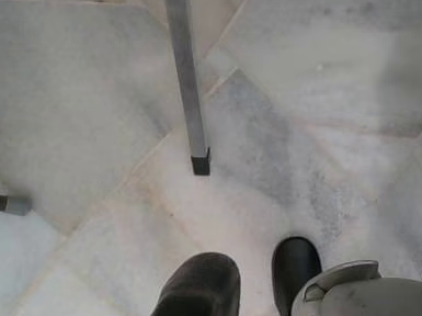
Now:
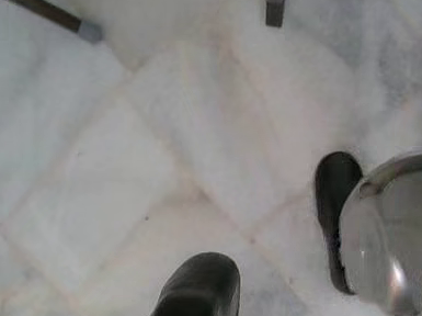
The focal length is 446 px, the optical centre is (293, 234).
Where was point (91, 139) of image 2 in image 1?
[33, 308]
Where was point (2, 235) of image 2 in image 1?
out of view
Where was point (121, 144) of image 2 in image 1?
[64, 308]
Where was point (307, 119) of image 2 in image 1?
[247, 261]
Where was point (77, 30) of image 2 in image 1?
[3, 208]
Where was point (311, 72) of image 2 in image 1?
[246, 217]
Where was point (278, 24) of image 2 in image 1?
[207, 173]
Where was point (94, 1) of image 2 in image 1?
[19, 172]
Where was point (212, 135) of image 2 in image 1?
[155, 289]
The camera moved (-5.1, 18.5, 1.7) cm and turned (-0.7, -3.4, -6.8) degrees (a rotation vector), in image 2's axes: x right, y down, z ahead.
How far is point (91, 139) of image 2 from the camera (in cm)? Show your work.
In image 1: (33, 308)
Lens distortion: small
With the camera's turn undone = (33, 308) rotated by (0.7, 3.4, 6.8) degrees = (61, 271)
Parallax in y = 271 - 139 = 132 px
Pixels from centre = 271 - 234 = 37 px
Depth = (focal length * move down - pixels from centre * move ahead) / parallax = (446 * 18.5 - 37 * 1.7) / 132 = (8251 - 62.9) / 132 = 8188.1 / 132 = 62.0 cm
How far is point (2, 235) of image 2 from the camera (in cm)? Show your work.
In image 1: out of view, so can't triangulate
Estimated depth ~ 62.9 cm
